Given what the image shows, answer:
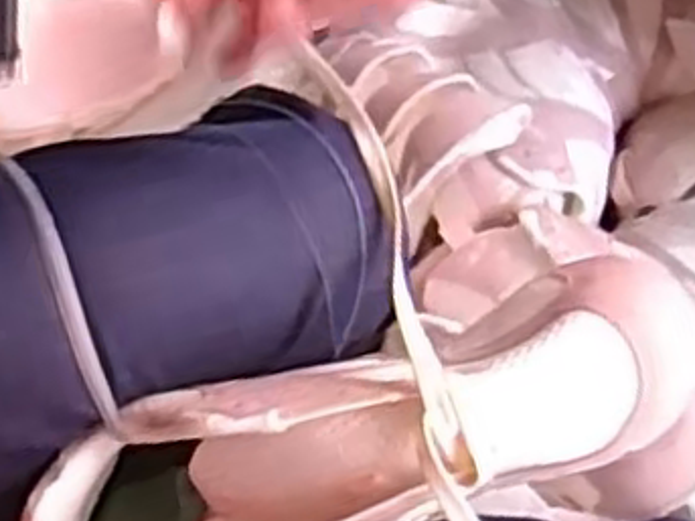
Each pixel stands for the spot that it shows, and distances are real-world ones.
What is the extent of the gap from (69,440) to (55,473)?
0.040 feet

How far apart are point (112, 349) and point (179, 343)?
2.3 cm

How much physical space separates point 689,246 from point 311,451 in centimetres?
40.2

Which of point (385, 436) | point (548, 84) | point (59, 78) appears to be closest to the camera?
point (385, 436)

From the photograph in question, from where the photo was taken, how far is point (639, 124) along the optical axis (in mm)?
851

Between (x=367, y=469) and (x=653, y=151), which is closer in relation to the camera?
(x=367, y=469)

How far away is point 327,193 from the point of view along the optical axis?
0.461 meters

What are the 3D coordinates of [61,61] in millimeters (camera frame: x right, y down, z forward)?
(-130, -90, 587)

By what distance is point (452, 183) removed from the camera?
0.777 metres

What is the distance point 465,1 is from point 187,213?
1.347 feet

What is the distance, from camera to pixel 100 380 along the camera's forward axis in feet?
1.485

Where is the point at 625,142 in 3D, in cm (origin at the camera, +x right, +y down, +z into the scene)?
(18.1, -7.7, 85.0)

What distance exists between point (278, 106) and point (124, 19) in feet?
0.425

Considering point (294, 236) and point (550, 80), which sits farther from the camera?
point (550, 80)

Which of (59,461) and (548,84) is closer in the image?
(59,461)

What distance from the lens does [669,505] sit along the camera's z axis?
0.651m

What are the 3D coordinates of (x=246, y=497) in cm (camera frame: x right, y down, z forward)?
(-3.6, 8.4, 46.1)

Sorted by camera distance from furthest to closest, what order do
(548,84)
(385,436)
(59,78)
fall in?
(548,84)
(59,78)
(385,436)

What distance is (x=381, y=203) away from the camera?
466 millimetres

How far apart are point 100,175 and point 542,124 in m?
0.360

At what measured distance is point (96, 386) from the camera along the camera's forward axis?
45.2 centimetres

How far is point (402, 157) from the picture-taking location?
0.634 metres

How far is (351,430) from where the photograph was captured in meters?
0.441
